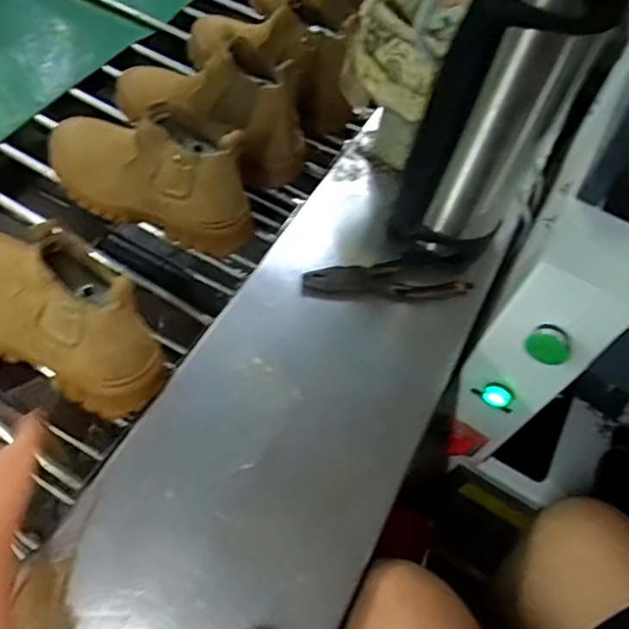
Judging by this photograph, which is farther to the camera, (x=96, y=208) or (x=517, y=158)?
(x=96, y=208)

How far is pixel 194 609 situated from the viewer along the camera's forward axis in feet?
1.567

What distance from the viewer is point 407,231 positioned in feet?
2.219

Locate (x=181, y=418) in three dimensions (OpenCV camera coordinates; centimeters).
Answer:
(-12.7, 9.8, 55.0)

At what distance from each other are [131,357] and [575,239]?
17.41 inches

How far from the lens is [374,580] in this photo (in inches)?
20.02

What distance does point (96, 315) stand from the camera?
0.492 meters

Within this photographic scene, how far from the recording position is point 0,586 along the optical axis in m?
0.380

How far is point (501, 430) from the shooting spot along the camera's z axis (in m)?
0.748

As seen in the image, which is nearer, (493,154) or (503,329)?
(493,154)

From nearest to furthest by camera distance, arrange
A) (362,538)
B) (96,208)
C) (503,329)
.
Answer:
1. (362,538)
2. (503,329)
3. (96,208)

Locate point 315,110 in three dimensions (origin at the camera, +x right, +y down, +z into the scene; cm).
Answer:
(0.1, -30.1, 84.2)

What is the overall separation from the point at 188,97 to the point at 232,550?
53.7 centimetres

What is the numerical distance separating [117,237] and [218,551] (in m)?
0.773

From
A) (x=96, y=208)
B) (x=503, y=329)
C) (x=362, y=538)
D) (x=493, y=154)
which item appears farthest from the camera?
(x=96, y=208)

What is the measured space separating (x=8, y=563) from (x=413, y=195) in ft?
1.662

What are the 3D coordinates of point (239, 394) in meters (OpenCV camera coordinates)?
(-0.074, 0.076, 0.564)

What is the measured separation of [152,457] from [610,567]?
17.07 inches

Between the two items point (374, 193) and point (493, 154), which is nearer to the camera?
point (493, 154)

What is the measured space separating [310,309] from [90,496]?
0.287 metres

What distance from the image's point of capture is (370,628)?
1.603 ft

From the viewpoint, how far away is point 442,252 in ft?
2.213

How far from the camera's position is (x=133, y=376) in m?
0.544
